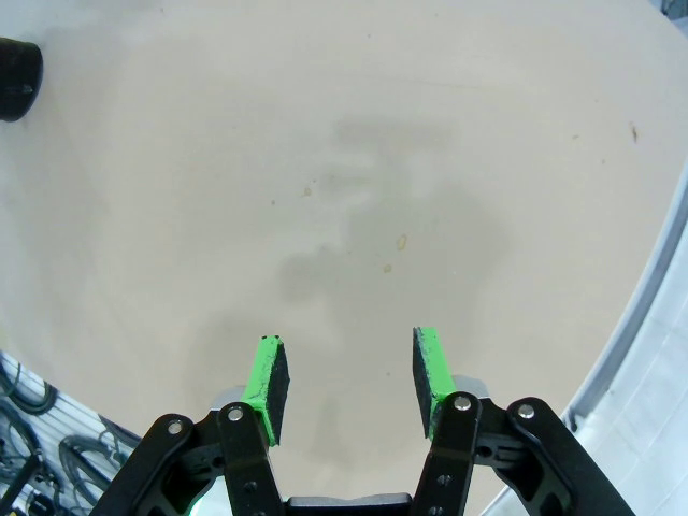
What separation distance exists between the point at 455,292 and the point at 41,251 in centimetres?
37.6

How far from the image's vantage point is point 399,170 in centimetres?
27.3

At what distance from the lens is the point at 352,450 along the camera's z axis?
341mm

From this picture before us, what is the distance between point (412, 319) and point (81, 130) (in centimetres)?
32.1

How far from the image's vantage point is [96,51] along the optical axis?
0.803 feet

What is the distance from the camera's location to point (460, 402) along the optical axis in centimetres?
10.4

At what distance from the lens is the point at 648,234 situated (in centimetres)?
28.2

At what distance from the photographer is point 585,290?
296 mm

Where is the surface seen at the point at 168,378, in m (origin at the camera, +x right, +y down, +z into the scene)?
(-0.162, 0.104, 0.322)

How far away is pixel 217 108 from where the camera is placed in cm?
26.1

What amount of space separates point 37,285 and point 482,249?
41.2 centimetres

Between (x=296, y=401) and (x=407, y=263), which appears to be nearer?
(x=407, y=263)

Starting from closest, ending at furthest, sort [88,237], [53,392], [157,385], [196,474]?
[196,474]
[88,237]
[157,385]
[53,392]

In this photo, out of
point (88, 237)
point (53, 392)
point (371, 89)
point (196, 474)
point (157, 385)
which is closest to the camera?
point (196, 474)

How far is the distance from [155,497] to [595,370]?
0.39 m

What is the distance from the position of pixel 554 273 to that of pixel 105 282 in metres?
0.38

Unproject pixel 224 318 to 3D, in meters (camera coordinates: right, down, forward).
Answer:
(-0.098, 0.043, 0.305)

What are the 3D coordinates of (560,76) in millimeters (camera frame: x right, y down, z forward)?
(171, -149, 250)

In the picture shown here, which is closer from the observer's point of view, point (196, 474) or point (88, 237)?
point (196, 474)

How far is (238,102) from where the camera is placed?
260mm

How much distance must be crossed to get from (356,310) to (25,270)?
1.081 feet

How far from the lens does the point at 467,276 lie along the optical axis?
0.963 feet

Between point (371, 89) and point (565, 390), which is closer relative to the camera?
point (371, 89)
